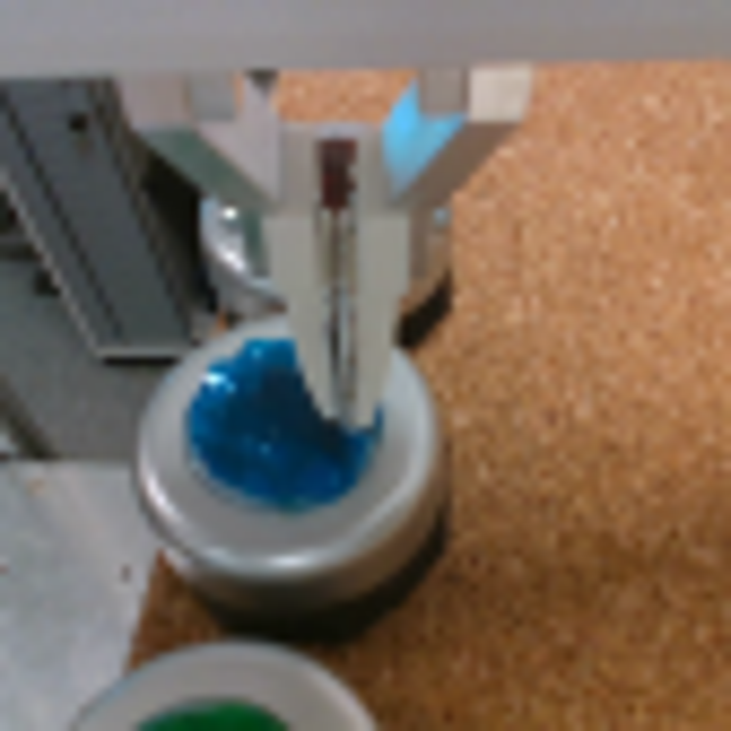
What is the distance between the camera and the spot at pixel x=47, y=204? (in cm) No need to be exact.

about 172 cm

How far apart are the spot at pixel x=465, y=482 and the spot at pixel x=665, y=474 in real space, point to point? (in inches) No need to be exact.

about 2 in

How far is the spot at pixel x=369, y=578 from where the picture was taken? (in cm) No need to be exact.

about 19 cm

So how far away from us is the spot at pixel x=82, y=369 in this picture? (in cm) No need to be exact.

about 203 cm

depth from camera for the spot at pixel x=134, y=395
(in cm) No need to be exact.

about 197 cm

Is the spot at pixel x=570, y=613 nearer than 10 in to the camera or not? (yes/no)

yes

